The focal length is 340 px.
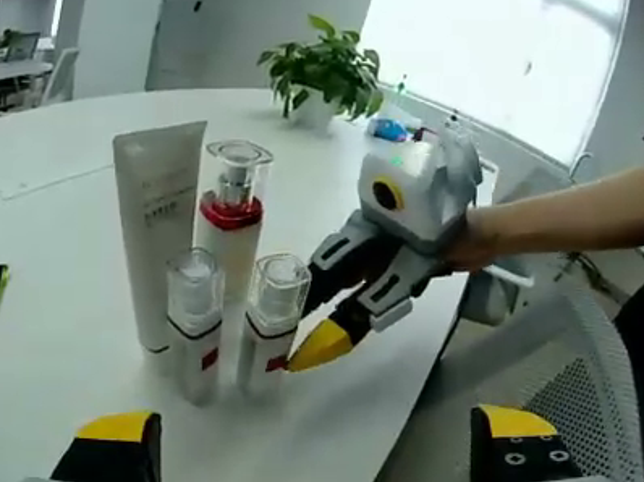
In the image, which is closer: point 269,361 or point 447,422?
point 269,361

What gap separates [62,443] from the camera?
15.4 centimetres

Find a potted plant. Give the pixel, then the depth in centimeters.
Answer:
(324, 70), 89.4 centimeters

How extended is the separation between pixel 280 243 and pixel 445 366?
0.828 ft

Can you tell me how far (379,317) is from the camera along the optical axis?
0.751 ft

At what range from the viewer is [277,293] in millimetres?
188

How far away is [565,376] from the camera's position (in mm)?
186

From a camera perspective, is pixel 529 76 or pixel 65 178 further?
pixel 529 76

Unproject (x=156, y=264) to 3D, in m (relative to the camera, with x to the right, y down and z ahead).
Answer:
(-0.096, 0.013, 0.182)

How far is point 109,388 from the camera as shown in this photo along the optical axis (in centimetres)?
20.8

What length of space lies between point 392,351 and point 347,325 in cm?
12.7

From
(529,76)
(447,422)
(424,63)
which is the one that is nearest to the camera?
(447,422)

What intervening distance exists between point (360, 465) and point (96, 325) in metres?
0.251

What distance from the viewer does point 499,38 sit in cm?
179.9

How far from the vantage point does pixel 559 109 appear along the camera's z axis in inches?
69.47

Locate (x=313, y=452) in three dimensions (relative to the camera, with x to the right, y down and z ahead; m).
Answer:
(-0.006, 0.155, 0.218)

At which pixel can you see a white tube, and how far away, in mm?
(162, 233), 178 mm

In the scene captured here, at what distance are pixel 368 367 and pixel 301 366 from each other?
0.104 meters

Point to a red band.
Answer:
(233, 214)

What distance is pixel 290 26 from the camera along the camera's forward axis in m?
2.425
